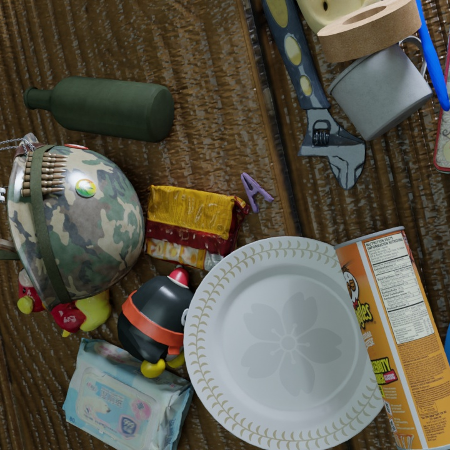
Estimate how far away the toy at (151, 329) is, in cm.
71.0
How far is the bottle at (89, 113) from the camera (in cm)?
74.1
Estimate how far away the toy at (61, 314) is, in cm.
79.8
